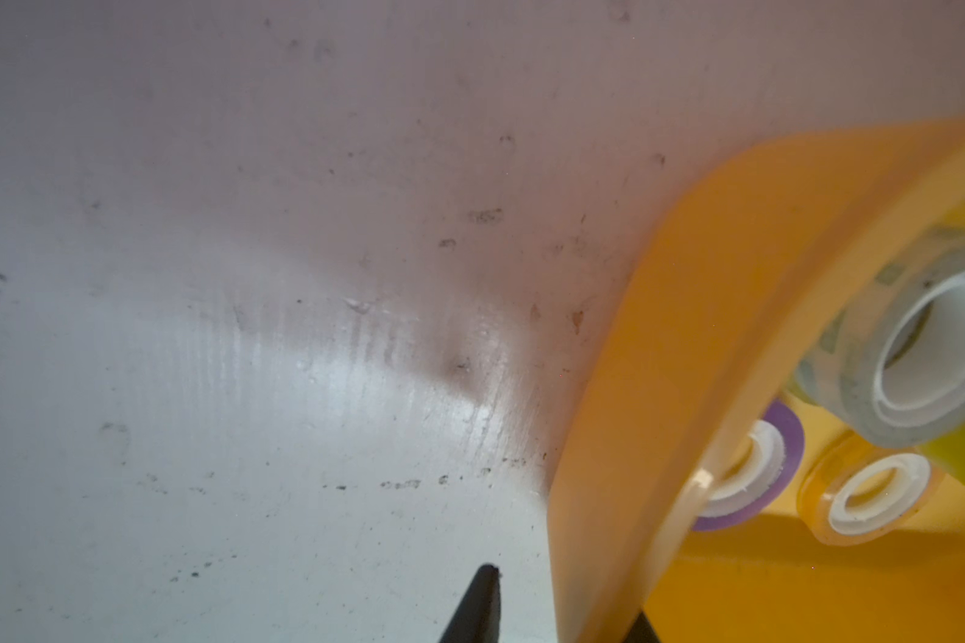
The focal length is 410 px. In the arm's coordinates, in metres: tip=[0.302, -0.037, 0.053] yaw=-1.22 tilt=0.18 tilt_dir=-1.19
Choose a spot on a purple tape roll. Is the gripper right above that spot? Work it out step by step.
Purple tape roll: pixel (780, 417)
Where the gripper would land: (542, 592)
Offset right in the image ≈ 0.084 m
Offset up in the image ≈ 0.013 m
Image right, in the arm's axes = (cos(yaw), sin(yaw)) = (cos(-1.22), sin(-1.22)) = (0.344, -0.939)
Image up, in the arm's axes = (-sin(yaw), cos(yaw)) = (0.939, 0.344)
Move = offset right × image right + offset up × image up = 0.084 × (0.344, -0.939) + 0.013 × (0.939, 0.344) = (0.041, -0.074) m
New position = tip + move = (0.302, -0.037) + (0.041, -0.074) = (0.343, -0.111) m
Length of the move = √(0.041² + (-0.074)²) = 0.085 m
Lined up (within 0.02 m)? 0.085 ≥ 0.02, so no
